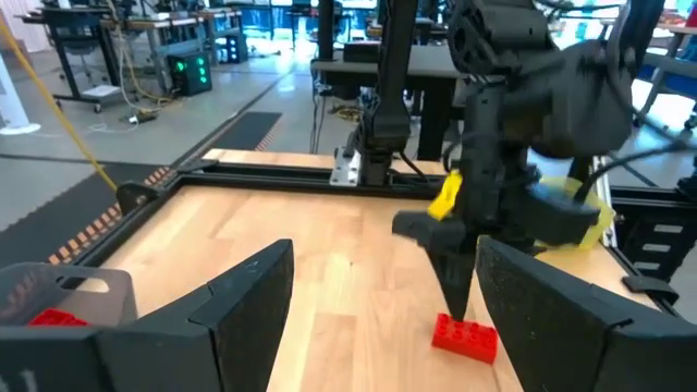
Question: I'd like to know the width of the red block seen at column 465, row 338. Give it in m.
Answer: The physical width of the red block seen at column 465, row 338 comes out to 0.034m.

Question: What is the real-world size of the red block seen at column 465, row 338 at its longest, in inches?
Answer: Taking its longest dimension, the red block seen at column 465, row 338 measures about 2.4in.

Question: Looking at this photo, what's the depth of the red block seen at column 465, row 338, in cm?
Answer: The depth of the red block seen at column 465, row 338 is 36.2cm.

